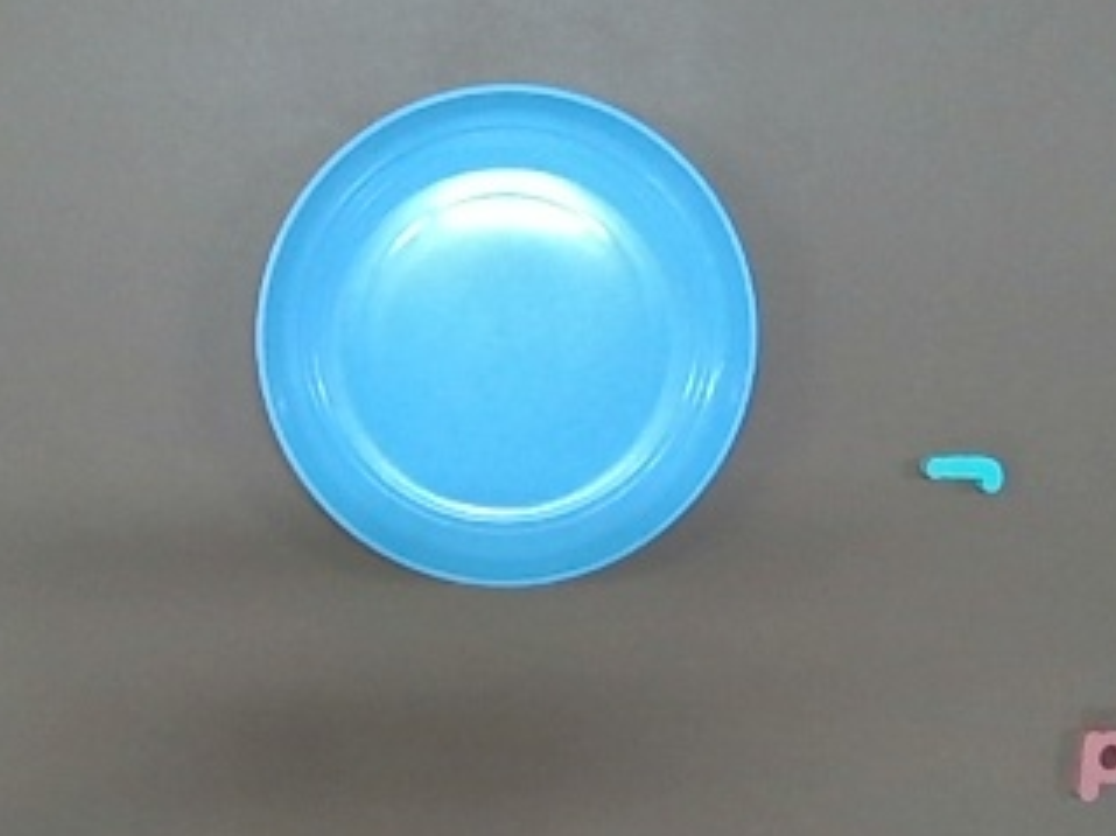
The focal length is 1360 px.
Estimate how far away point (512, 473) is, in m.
0.558
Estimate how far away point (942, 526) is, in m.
0.574
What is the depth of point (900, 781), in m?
0.594
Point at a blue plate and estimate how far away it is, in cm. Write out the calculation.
Position in the image: (512, 295)
Endpoints: (329, 511), (683, 157)
Size in pixels = √((683 − 329)² + (511 − 157)²) = 501 px
Physical size ≈ 19.7 cm
Distance from the camera = focal length × physical size / size in pixels = 1360 × 19.7 / 501 = 53.5 cm
